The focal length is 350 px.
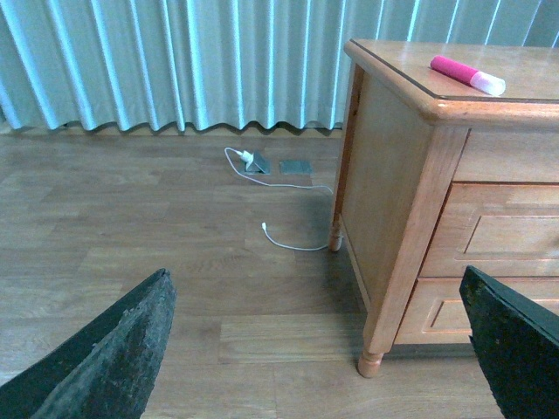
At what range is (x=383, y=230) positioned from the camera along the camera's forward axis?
52.4 cm

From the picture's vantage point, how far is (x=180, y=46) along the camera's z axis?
4.684 ft

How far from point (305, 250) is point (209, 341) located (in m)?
0.36

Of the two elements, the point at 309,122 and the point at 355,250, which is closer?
the point at 355,250

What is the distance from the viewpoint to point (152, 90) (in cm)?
152.7

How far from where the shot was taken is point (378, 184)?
0.55 metres

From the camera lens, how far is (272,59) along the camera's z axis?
1.48m

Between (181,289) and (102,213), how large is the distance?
440 mm

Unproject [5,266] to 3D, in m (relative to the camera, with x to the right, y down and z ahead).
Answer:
(-0.690, 0.132, 0.870)

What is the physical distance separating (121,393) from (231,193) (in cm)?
113.4

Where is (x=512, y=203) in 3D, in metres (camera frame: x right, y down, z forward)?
(0.280, -0.013, 0.414)

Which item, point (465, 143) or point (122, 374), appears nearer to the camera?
point (122, 374)

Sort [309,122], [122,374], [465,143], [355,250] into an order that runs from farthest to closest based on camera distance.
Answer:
[309,122], [355,250], [465,143], [122,374]

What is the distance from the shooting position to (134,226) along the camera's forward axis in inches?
40.15

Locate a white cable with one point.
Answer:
(291,186)

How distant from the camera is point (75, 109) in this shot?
5.124 feet

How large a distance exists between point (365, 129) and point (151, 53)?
117.4cm

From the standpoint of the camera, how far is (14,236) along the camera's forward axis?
96.6 centimetres
